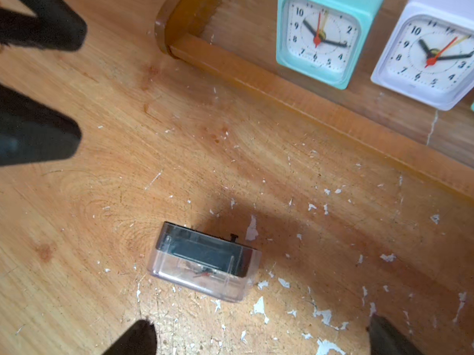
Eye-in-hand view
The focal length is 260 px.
Measure the width of the white dial at [323, 31] from the image. In centimeters, please.
About 4.8 cm
Quick one: depth of the white square clock at [461, 21]? In centimeters, please.
About 14.1 cm
For this image, determine the depth of the white dial at [323, 31]. In centimeters, please.
About 16.7 cm
